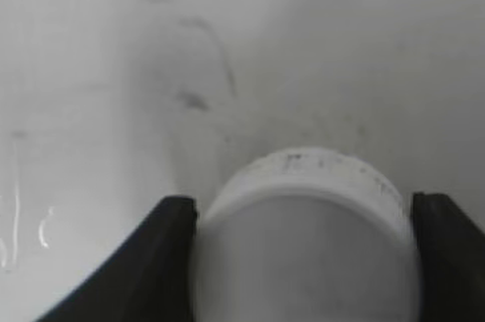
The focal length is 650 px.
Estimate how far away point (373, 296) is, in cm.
10.5
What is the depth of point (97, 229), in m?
0.136
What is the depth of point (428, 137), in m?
0.125
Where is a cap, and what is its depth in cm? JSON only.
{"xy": [307, 272], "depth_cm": 10.6}
